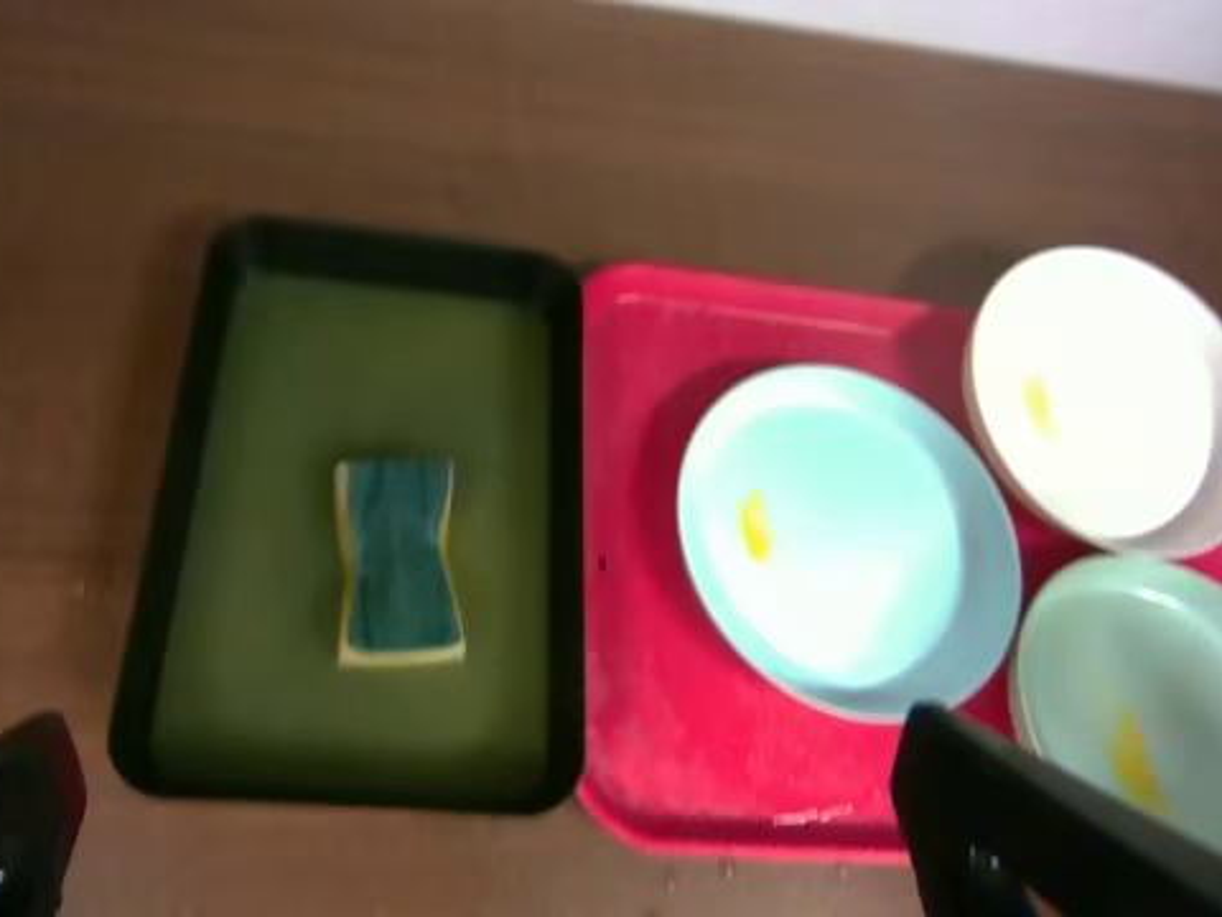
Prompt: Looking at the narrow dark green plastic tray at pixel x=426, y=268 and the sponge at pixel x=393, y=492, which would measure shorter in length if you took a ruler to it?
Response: The sponge.

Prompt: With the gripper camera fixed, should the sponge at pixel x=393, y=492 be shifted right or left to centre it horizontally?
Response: Right.

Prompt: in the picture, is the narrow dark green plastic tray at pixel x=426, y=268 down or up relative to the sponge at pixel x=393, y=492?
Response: Up.

